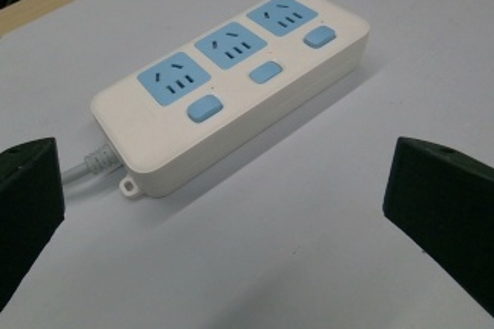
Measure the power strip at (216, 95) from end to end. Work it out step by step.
True size ≈ 16.4 cm
Endpoints: (116, 152), (358, 16)
Size in the image = sqrt((358 - 116)^2 + (152 - 16)^2) = 278 px
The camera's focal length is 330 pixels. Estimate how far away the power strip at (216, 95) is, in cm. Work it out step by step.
Distance = focal length * true size / size in the image = 330 * 16.4 / 278 = 19.5 cm
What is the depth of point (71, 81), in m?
0.25
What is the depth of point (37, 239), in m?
0.08
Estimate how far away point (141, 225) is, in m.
0.17
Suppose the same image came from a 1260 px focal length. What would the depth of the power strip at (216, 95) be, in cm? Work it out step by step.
Distance = focal length * true size / size in the image = 1260 * 16.4 / 278 = 74.3 cm
